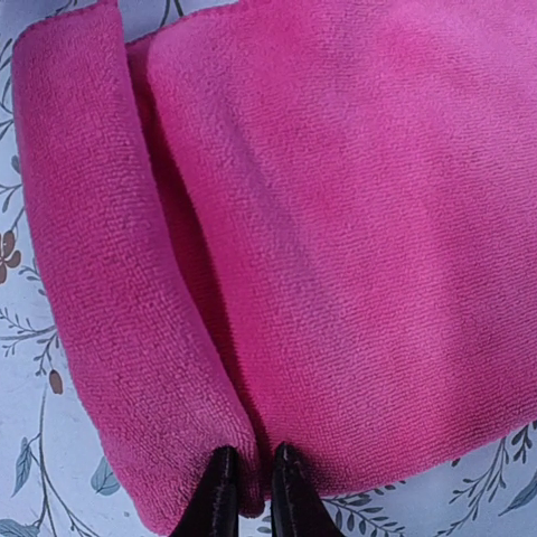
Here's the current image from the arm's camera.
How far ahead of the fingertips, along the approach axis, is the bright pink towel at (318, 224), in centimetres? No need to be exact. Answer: 3 centimetres.
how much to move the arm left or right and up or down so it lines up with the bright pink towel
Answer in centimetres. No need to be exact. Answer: Right by 2 centimetres, up by 6 centimetres.
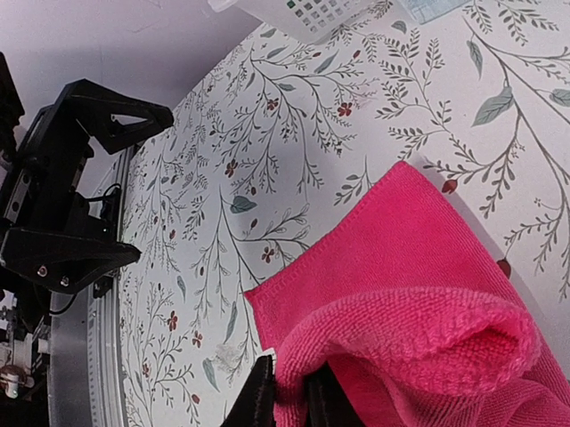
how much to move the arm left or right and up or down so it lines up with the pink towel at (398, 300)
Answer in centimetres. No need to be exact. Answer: Right by 3 centimetres, up by 3 centimetres.
